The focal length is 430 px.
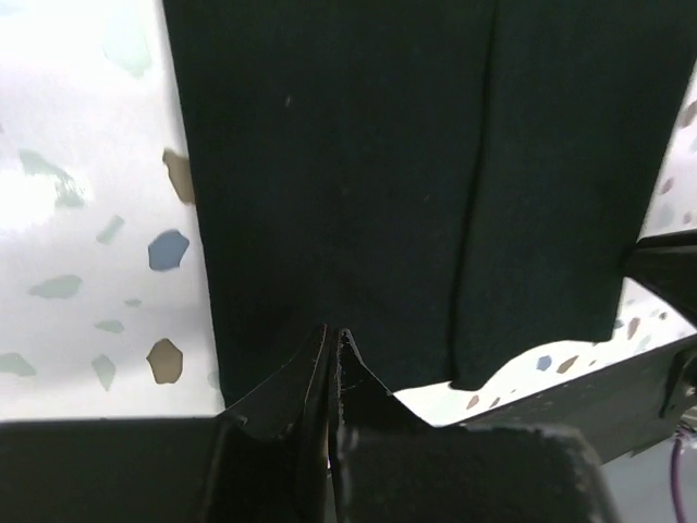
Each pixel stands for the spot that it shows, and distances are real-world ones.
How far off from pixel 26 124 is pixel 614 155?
0.807 feet

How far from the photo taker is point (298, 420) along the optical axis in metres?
0.073

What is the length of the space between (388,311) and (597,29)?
15.1 cm

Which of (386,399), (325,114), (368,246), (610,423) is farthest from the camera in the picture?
(610,423)

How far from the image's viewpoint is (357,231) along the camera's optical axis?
6.74 inches

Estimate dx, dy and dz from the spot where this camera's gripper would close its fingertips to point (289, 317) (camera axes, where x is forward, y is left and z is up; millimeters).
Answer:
(25, 19, 3)

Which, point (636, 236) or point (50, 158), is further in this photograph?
point (636, 236)

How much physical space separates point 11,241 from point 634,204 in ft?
0.921

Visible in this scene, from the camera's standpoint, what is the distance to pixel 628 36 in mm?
188

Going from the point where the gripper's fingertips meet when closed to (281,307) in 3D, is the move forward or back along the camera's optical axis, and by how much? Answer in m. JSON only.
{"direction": "forward", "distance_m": 0.022}

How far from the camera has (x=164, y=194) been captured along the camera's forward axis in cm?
13.6

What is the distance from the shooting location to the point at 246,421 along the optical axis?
71mm

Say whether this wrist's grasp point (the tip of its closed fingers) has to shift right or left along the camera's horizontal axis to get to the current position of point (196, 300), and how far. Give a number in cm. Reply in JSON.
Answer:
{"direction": "left", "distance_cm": 5.0}

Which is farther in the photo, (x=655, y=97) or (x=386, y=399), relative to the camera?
(x=655, y=97)

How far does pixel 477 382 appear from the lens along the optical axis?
9.24 inches

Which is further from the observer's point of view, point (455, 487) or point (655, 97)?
point (655, 97)

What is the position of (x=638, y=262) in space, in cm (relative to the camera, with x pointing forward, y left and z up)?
(22.3, -15.0, 0.2)

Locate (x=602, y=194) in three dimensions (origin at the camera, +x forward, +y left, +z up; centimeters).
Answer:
(22.4, -13.2, 3.8)

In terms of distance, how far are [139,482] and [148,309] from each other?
0.431 ft

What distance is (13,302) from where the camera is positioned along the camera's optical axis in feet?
0.425

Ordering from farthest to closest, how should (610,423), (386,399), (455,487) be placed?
(610,423) → (386,399) → (455,487)

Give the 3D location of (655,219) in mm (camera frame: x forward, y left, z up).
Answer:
(266, -190, 29)

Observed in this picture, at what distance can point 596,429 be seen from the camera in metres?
0.339

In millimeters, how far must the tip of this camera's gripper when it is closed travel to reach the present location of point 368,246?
45

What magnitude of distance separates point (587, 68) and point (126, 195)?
193mm

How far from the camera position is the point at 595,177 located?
21.7cm

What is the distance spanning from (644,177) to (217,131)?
8.77 inches
